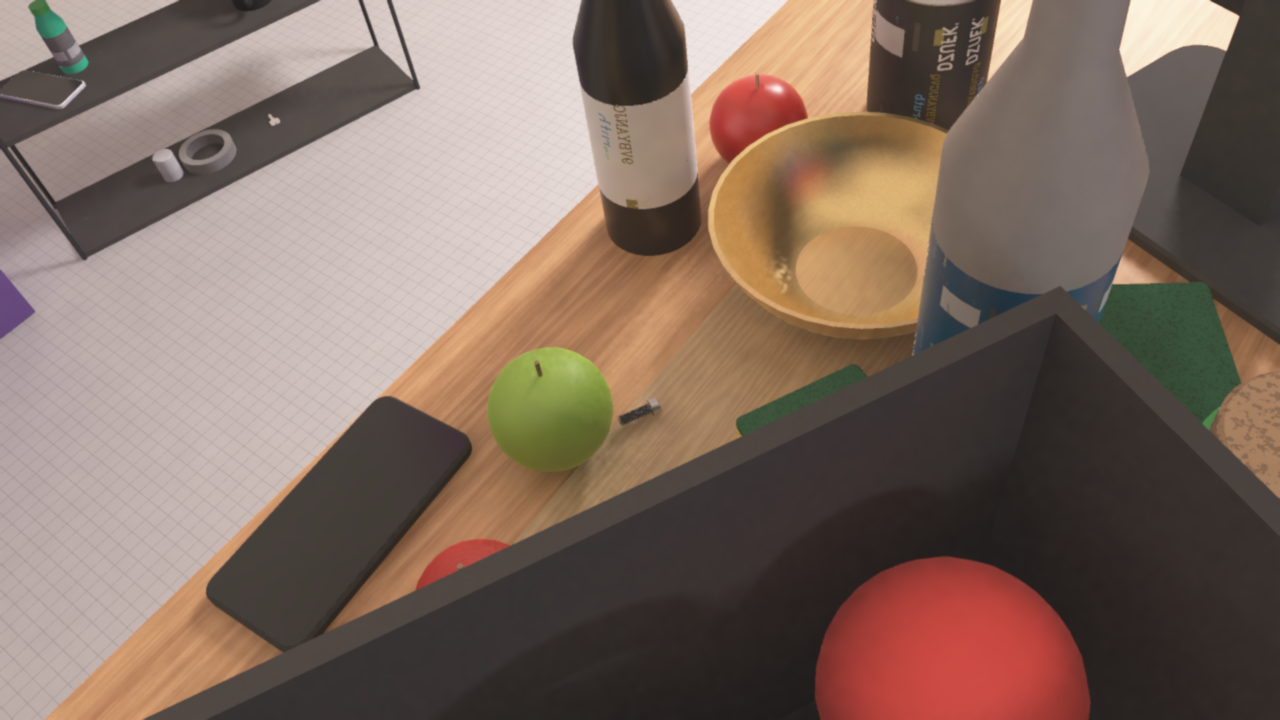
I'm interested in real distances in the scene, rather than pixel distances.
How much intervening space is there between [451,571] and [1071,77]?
1.049 feet

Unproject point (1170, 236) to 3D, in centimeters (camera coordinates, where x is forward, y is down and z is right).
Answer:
(62.0, -7.0, 30.0)

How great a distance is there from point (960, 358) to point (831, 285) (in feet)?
1.018

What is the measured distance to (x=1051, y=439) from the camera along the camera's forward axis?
364 mm

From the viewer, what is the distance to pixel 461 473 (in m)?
0.584

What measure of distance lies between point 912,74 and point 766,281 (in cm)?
16.0

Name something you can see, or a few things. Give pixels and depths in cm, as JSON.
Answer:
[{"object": "bolt", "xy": [641, 411], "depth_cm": 58.8}, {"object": "phone", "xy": [338, 523], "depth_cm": 56.4}]

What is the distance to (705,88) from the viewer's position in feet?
2.495

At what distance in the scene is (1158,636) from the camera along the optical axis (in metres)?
0.353

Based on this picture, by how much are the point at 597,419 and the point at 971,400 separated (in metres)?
0.236

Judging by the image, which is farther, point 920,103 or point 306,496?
point 920,103

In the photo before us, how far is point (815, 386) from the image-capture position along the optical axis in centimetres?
55.4

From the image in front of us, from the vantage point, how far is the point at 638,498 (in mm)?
307

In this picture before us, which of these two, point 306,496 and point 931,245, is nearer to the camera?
point 931,245

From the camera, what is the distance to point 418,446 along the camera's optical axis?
0.588 m

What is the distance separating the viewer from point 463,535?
0.561 m

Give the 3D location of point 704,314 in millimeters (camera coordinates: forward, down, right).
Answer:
(634, -26, 37)

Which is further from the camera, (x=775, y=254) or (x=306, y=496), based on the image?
(x=775, y=254)
